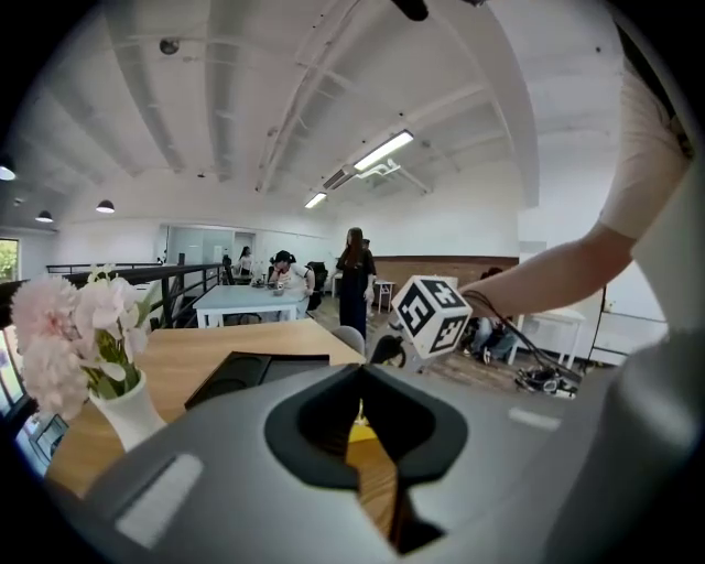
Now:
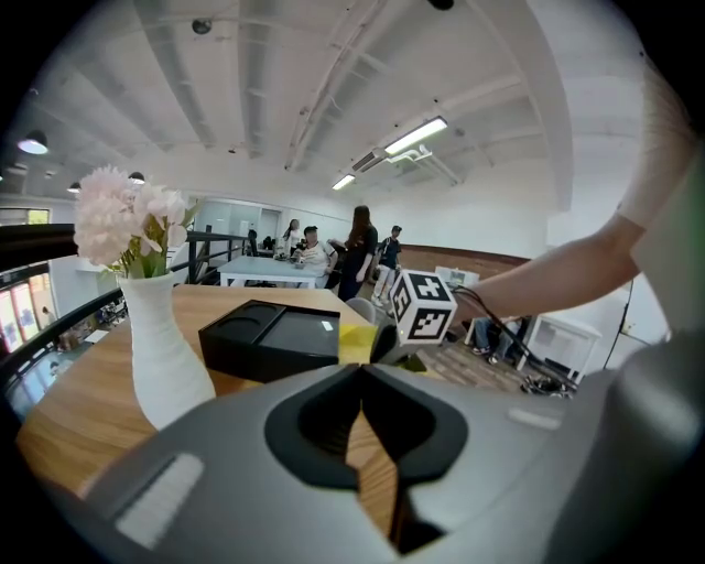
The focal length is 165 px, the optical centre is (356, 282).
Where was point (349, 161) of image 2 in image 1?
[320, 179]
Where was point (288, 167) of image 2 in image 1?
[258, 189]
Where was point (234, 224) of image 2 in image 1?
[207, 249]
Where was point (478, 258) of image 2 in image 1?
[455, 262]
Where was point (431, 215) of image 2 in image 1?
[404, 225]
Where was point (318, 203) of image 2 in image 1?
[292, 222]
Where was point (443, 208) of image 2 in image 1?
[415, 218]
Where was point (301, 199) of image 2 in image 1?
[274, 220]
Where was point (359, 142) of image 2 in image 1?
[328, 160]
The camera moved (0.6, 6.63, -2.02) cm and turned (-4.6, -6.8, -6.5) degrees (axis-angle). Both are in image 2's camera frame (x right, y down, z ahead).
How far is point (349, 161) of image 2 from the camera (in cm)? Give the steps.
Same point in image 1: (320, 179)
Lens distortion: too large to triangulate
Estimated depth ≈ 402.1 cm
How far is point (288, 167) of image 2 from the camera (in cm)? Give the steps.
Same point in image 1: (258, 189)
Lens distortion: too large to triangulate
Estimated depth ≈ 460.9 cm
